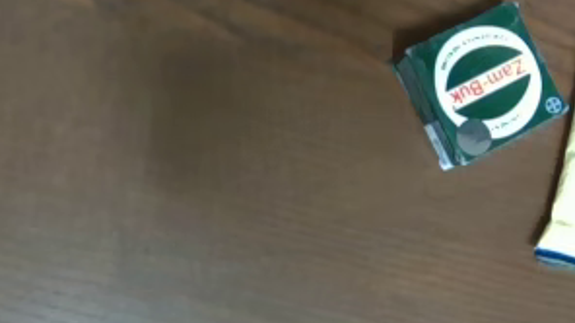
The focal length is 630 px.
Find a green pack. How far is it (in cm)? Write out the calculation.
Location: (473, 74)
Endpoints: (421, 114), (539, 56)
Apparent span = sqrt((539 - 421)^2 + (114 - 56)^2) = 131 px
True span ≈ 6.5 cm
Distance = focal length * true span / apparent span = 630 * 6.5 / 131 = 31.3 cm
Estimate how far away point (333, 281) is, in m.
0.316
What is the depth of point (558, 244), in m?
0.317
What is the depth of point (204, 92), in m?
0.313
